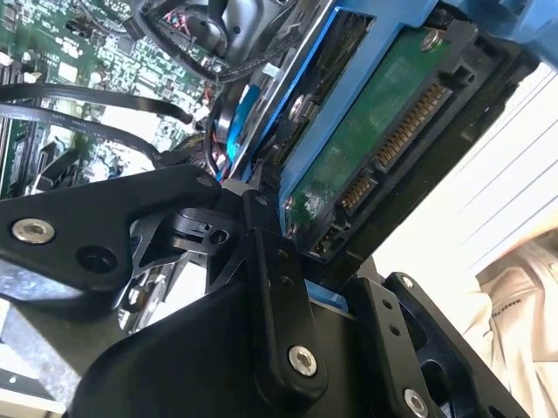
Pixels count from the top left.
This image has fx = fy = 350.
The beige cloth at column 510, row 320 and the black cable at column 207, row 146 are 53 centimetres apart.
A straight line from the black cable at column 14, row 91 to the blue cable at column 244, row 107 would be 12 centimetres long.
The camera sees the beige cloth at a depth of 52 centimetres.
